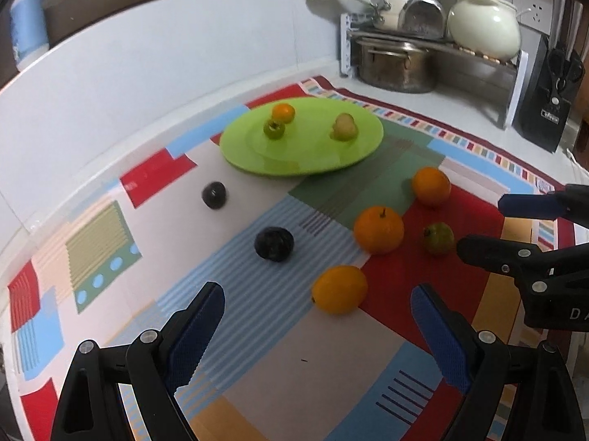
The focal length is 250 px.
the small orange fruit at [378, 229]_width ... 4.0 cm
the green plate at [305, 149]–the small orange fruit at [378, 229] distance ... 16.8 cm
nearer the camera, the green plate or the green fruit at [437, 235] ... the green fruit
